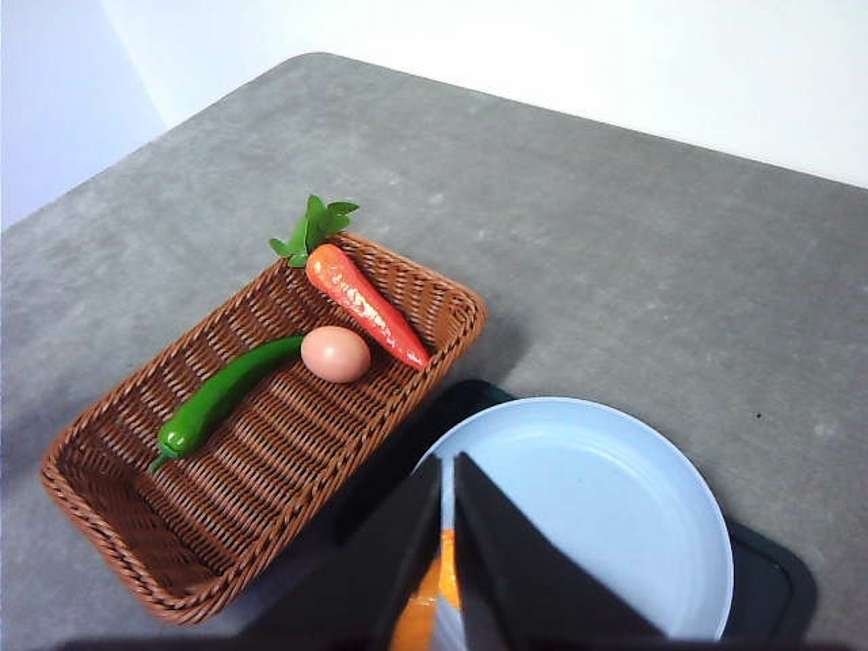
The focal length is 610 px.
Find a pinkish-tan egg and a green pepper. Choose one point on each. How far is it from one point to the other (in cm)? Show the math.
Pinkish-tan egg: at (335, 351), depth ≈ 46.7 cm
Green pepper: at (223, 393), depth ≈ 47.0 cm
Offset across the image ≈ 9.3 cm
Depth offset = 47.0 - 46.7 = 0.3 cm
Total distance = √(offset across the image² + depth offset²) = √(9.3² + 0.3²) = 9.3 cm
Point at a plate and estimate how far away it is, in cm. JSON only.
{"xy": [582, 503], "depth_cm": 40.3}
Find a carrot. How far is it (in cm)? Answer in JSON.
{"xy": [366, 304], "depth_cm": 49.6}
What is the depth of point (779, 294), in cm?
50.7
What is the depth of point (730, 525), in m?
0.382
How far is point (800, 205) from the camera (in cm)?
57.4
